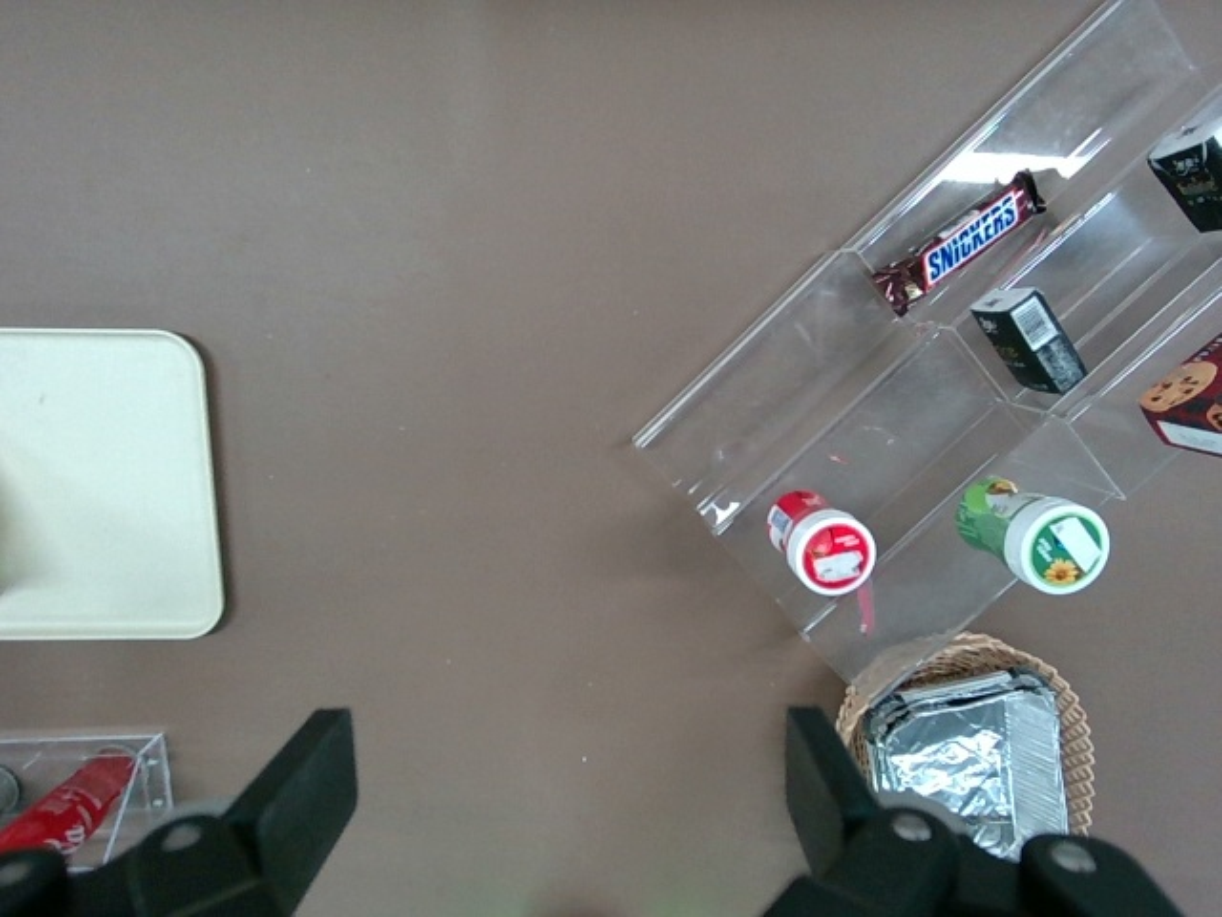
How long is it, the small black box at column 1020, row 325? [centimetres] 7.9
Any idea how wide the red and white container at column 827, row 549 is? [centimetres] 4.4
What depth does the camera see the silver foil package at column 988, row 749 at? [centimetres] 59.6
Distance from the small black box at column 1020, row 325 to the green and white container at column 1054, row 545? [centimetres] 14.3
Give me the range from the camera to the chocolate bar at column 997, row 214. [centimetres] 54.6
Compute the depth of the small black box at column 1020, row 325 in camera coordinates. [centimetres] 47.4
